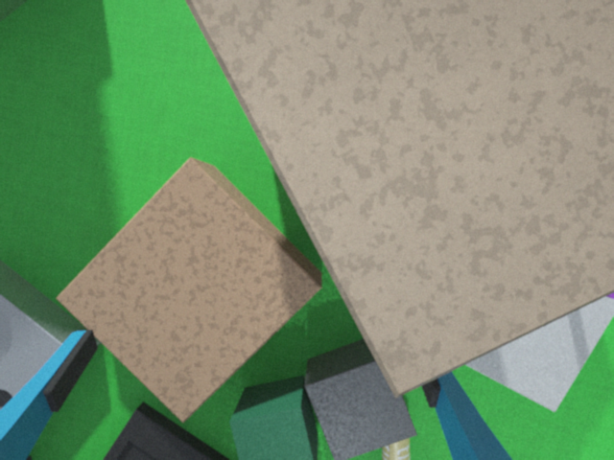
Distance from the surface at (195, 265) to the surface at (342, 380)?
approximately 0.085 meters
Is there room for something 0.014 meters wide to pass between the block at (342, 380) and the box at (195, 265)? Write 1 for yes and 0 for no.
1
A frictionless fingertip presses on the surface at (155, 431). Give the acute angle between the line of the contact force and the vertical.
approximately 1 degree
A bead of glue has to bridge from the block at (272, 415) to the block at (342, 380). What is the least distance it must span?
approximately 0.005 meters
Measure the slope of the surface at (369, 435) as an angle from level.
approximately 0 degrees
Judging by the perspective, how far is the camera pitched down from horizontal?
approximately 86 degrees
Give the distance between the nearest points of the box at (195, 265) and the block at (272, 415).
approximately 0.015 meters
